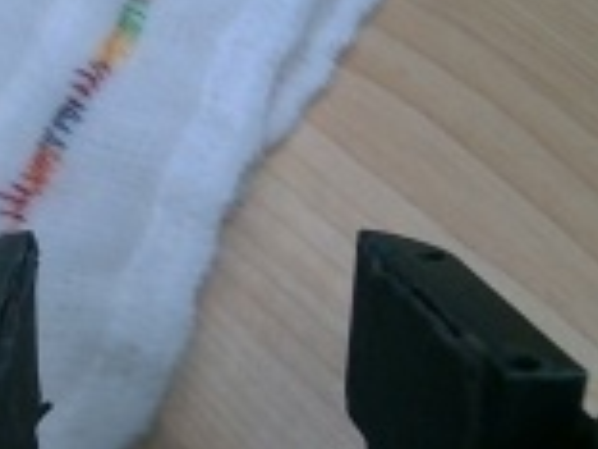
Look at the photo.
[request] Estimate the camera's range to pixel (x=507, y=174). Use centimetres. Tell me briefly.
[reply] Looks like 17.6 cm.
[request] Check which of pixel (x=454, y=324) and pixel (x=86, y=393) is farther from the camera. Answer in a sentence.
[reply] I'd go with pixel (x=86, y=393).
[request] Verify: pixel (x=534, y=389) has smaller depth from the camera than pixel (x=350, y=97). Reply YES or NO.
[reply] YES.
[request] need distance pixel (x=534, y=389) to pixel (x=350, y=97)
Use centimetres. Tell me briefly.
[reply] ~10.7 cm
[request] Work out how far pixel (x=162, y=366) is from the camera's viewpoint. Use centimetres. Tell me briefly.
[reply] 13.6 cm from the camera.
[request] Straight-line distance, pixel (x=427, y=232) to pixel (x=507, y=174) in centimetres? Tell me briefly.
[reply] Roughly 2.3 cm.
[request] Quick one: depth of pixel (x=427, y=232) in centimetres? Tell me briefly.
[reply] 16.4 cm, roughly.
